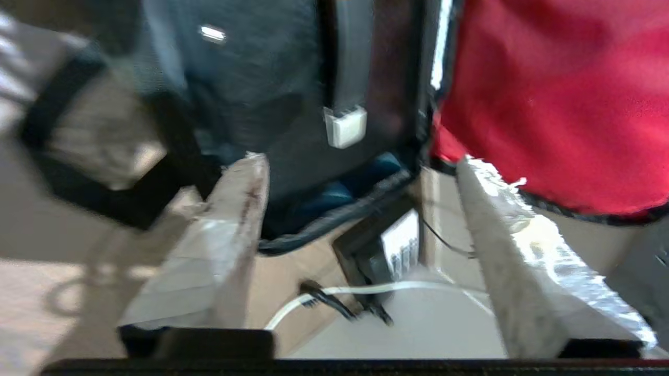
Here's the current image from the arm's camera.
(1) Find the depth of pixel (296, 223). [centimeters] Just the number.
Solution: 24.9
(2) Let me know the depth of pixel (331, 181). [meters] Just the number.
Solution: 0.262
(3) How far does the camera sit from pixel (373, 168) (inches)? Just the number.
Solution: 11.0
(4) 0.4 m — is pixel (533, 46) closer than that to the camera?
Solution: yep
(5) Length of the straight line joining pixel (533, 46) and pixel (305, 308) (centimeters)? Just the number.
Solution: 49.7
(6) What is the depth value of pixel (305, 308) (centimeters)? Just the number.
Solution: 57.7
